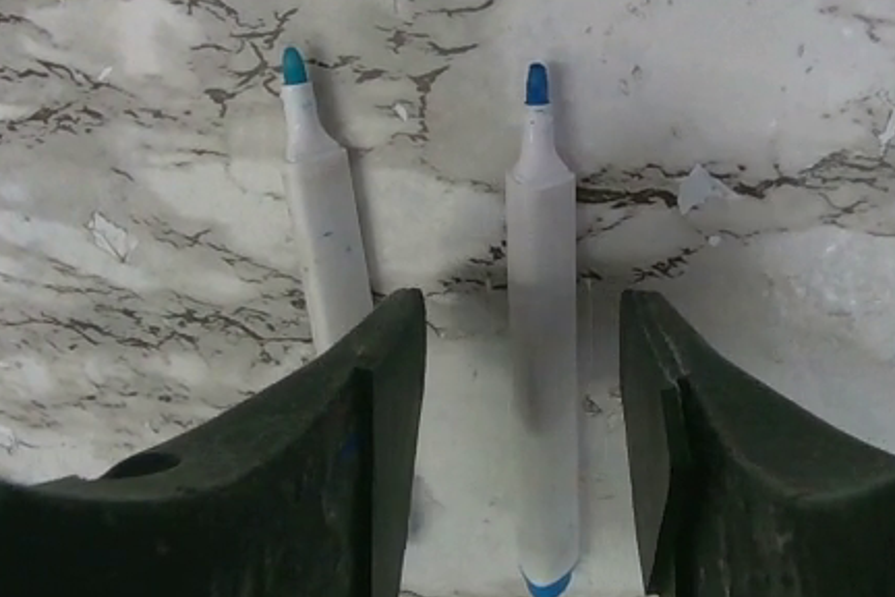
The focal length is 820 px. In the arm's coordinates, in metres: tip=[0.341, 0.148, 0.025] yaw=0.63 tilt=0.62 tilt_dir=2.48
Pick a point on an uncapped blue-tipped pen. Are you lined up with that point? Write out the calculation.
Uncapped blue-tipped pen: at (545, 347)
Spot straight below the gripper: (527, 298)
Error right in the image ≈ 0.004 m
Error up in the image ≈ -0.010 m
Image right, in the arm's axes = (cos(yaw), sin(yaw)) = (cos(0.63), sin(0.63)) = (0.808, 0.589)
Image up, in the arm's axes = (-sin(yaw), cos(yaw)) = (-0.589, 0.808)
Move = error right × image right + error up × image up = 0.004 × (0.808, 0.589) + (-0.010) × (-0.589, 0.808) = (0.009, -0.006) m
New position = tip + move = (0.341, 0.148) + (0.009, -0.006) = (0.350, 0.142) m
Length of the move = √(0.009² + (-0.006)²) = 0.011 m
Lined up (within 0.02 m)? 0.011 < 0.02, so yes
